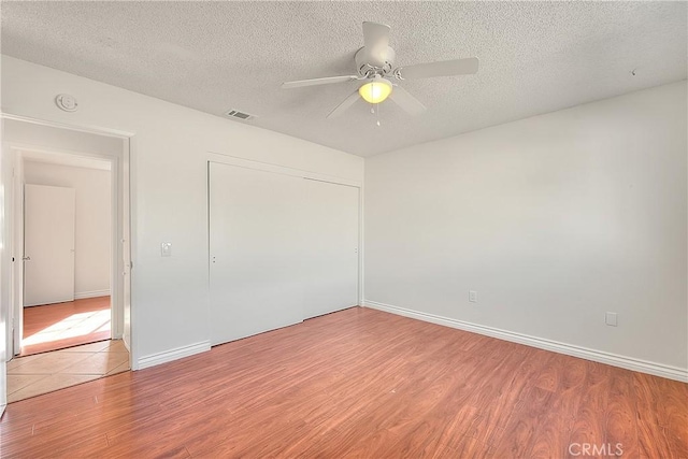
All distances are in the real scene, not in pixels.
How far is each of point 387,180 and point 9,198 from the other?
4.16m

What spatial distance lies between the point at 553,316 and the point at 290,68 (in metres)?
3.41

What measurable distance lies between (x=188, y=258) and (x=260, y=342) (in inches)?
46.8

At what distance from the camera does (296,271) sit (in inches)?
150

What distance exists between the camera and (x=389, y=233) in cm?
436

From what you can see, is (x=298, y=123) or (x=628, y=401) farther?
(x=298, y=123)

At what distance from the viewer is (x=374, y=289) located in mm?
4562

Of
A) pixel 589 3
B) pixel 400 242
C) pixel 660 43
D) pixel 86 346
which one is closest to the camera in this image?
pixel 589 3

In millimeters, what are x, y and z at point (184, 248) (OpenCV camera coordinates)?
(-1578, 191, 2791)

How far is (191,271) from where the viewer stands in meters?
2.84

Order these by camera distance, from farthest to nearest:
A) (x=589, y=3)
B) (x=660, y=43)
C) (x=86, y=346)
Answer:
(x=86, y=346)
(x=660, y=43)
(x=589, y=3)

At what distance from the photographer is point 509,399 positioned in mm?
2061

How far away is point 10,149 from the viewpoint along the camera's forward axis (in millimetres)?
2652

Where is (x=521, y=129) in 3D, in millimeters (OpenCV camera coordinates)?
(1963, -1103, 3115)

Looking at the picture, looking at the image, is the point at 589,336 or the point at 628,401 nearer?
the point at 628,401

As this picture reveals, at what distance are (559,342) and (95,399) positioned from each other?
13.4ft

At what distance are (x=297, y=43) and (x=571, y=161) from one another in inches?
110

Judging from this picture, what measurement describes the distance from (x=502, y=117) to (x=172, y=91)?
10.8ft

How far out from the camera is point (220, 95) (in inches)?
100

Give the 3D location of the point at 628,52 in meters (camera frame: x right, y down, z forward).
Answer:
(1.96, -1.22, 1.94)

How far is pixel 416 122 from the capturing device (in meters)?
3.15

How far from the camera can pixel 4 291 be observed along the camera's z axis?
2.48 metres

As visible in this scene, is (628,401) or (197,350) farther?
(197,350)
